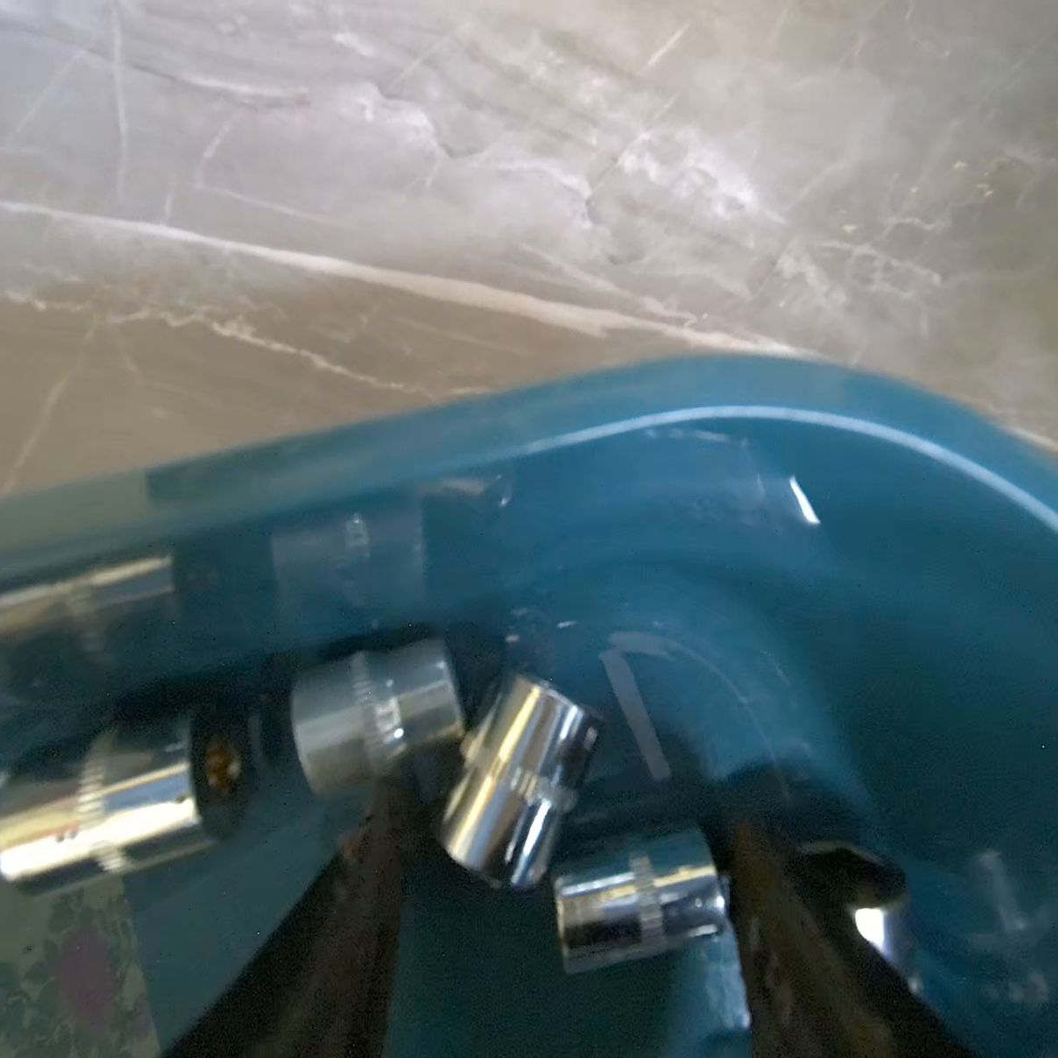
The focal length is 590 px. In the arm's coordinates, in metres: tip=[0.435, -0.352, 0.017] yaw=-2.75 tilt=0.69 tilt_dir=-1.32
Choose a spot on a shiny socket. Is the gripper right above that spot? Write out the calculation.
Shiny socket: at (529, 743)
Going straight down, the gripper lands at: (559, 848)
Error right in the picture ≈ -0.005 m
Error up in the picture ≈ 0.016 m
Picture right, in the arm's axes = (cos(yaw), sin(yaw)) = (cos(-2.75), sin(-2.75)) = (-0.924, -0.382)
Picture up, in the arm's axes = (-sin(yaw), cos(yaw)) = (0.382, -0.924)
Move = error right × picture right + error up × picture up = -0.005 × (-0.924, -0.382) + 0.016 × (0.382, -0.924) = (0.011, -0.013) m
Goal = tip + move = (0.435, -0.352) + (0.011, -0.013) = (0.446, -0.365) m
Distance to move = √(0.011² + (-0.013)²) = 0.017 m
Lined up (within 0.02 m)? 0.017 < 0.02, so yes
